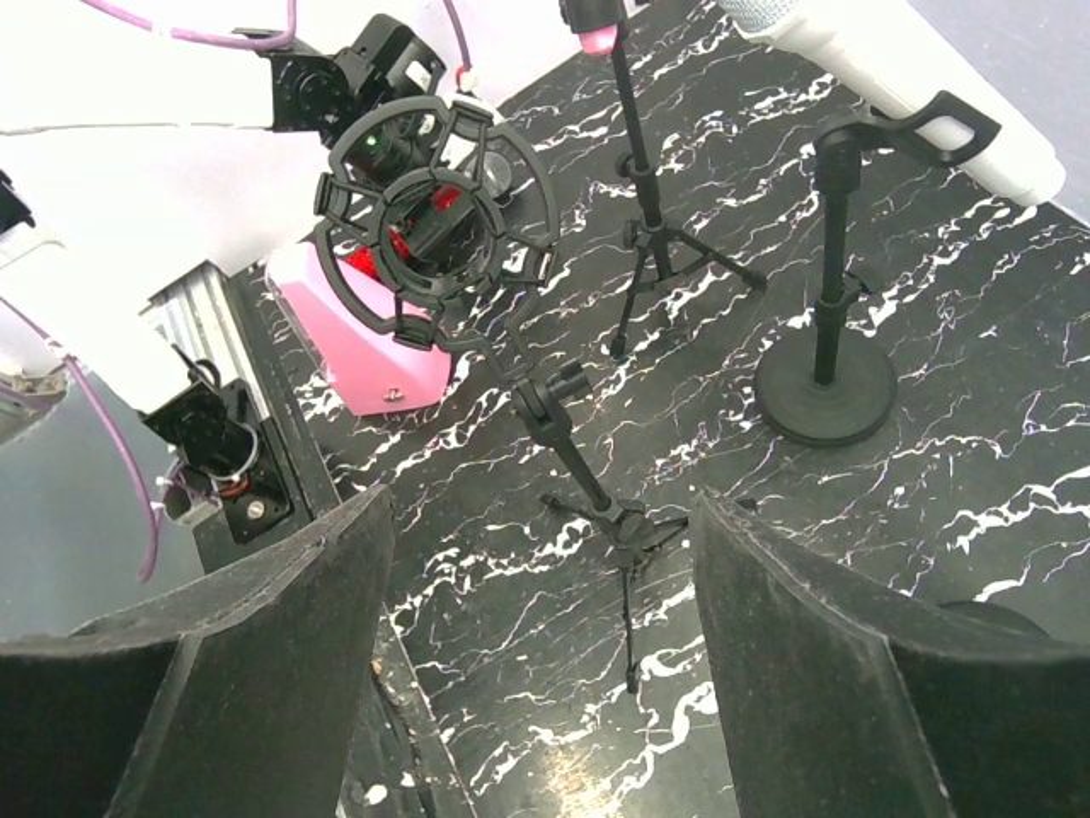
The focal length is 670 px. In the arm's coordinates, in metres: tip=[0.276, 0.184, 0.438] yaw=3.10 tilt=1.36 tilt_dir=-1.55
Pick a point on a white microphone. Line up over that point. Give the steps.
White microphone: pixel (876, 43)
Where the gripper would land: (690, 690)
Error right in the picture ≈ 0.123 m
Error up in the picture ≈ 0.202 m
Picture right, in the arm's axes = (cos(yaw), sin(yaw)) = (cos(3.10), sin(3.10)) = (-0.999, 0.042)
Picture up, in the arm's axes = (-sin(yaw), cos(yaw)) = (-0.042, -0.999)
Move = error right * picture right + error up * picture up = 0.123 * (-0.999, 0.042) + 0.202 * (-0.042, -0.999) = (-0.131, -0.197) m
Target = tip + move = (0.276, 0.184) + (-0.131, -0.197) = (0.145, -0.013) m
Distance to move = sqrt((-0.131)^2 + (-0.197)^2) = 0.237 m
Lined up already (within 0.02 m)? 0.237 >= 0.02, so no
